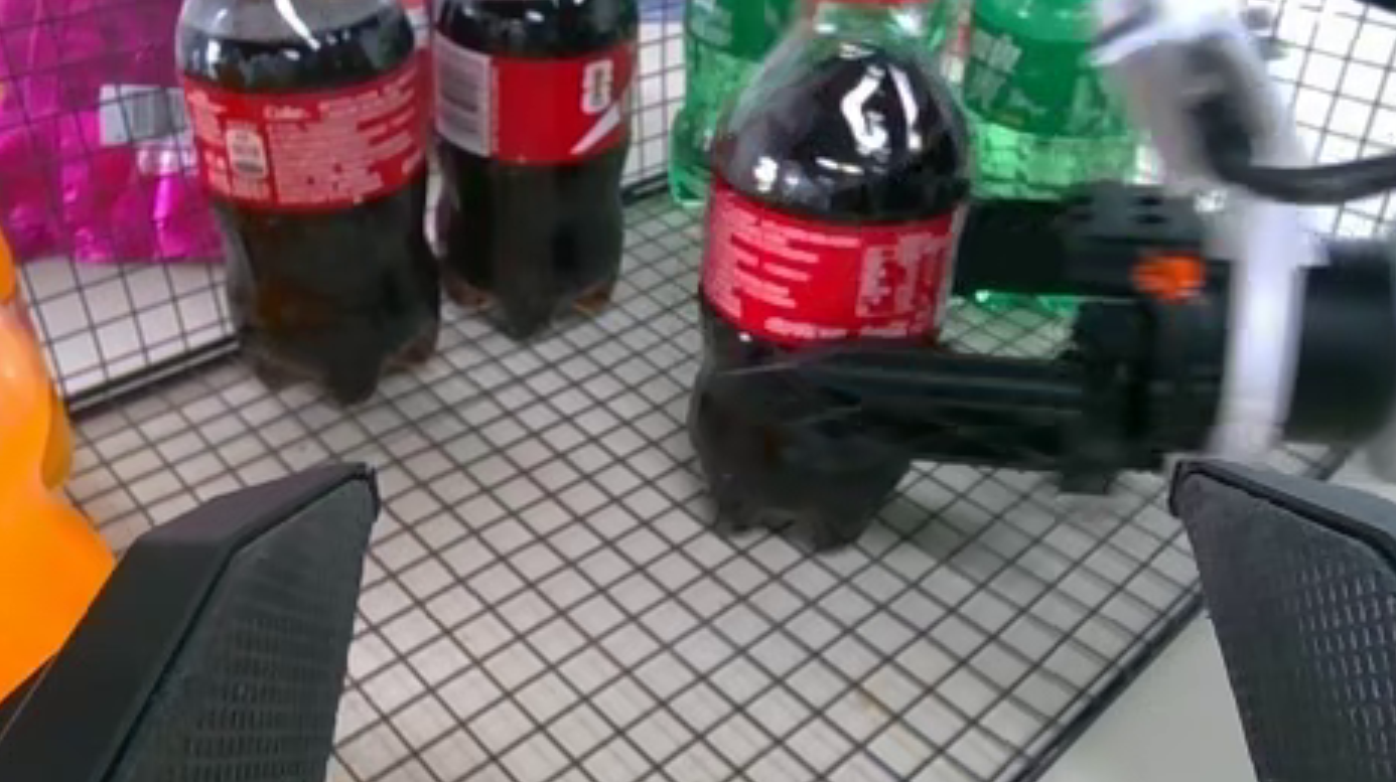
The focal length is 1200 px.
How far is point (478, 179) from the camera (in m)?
0.346
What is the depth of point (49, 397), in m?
0.179
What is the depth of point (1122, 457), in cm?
26.0
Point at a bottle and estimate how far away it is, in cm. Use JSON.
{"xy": [826, 243], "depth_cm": 26.1}
